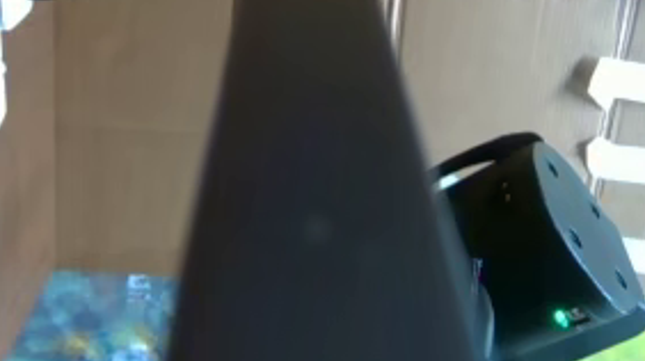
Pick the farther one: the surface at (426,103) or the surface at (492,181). surface at (426,103)
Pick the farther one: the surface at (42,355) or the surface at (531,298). surface at (42,355)
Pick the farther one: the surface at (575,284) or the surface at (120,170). surface at (120,170)
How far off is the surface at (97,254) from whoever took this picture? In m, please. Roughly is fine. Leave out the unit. 1.04
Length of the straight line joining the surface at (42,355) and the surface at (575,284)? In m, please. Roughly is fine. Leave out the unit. 1.02
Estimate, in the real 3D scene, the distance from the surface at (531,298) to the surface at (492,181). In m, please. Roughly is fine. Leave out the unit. 0.04
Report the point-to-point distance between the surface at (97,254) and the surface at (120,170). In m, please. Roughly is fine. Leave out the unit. 0.13
